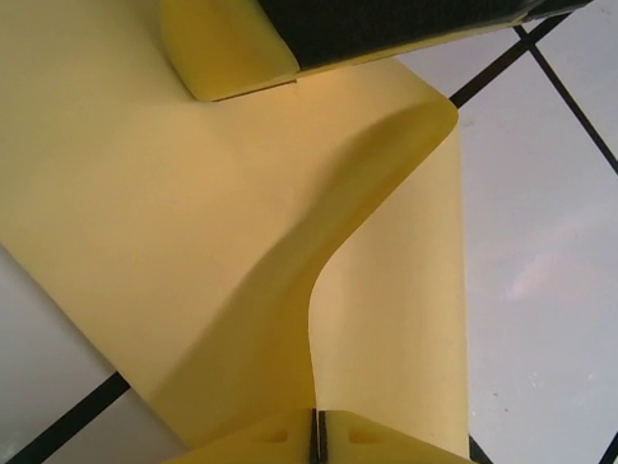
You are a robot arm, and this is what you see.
- Pick the nearer of point [362, 292] and point [302, 414].
= point [302, 414]
- is point [312, 242] further away than 0.054 meters from cam
True or false?
= true
- Work out how far point [408, 356] is from point [168, 72]. [m] No need to be exact.
= 0.08
